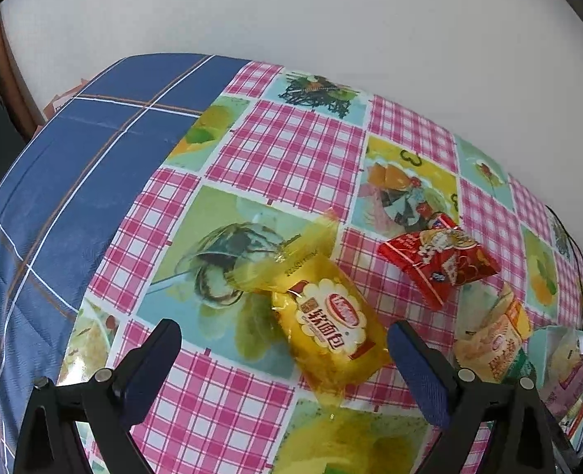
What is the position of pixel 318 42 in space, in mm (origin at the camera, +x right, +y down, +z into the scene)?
(37, -256, 259)

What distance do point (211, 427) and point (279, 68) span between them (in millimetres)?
390

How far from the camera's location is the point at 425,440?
132 millimetres

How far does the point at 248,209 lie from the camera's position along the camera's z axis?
19.6 cm

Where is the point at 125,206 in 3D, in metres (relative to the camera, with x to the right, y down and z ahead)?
(-0.142, -0.028, 0.184)

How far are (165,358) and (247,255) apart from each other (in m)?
0.11

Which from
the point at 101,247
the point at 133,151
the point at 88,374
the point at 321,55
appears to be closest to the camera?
the point at 88,374

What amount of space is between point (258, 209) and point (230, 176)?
0.04m

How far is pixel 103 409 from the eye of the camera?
0.04 meters

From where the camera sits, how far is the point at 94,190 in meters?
0.19

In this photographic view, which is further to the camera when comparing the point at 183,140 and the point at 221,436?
the point at 183,140

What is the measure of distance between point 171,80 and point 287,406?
1.292 feet

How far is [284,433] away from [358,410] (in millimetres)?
53

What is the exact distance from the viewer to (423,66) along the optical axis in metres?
0.24

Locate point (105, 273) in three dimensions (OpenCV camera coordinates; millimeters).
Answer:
(-145, 26, 157)

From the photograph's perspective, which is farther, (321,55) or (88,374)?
(321,55)

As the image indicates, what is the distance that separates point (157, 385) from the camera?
0.07 metres

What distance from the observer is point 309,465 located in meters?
0.12

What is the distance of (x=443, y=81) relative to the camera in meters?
0.24

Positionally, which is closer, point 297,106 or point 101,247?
point 101,247

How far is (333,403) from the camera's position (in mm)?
142

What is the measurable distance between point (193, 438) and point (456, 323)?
0.23m

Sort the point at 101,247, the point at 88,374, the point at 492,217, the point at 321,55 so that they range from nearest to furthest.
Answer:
the point at 88,374, the point at 101,247, the point at 492,217, the point at 321,55
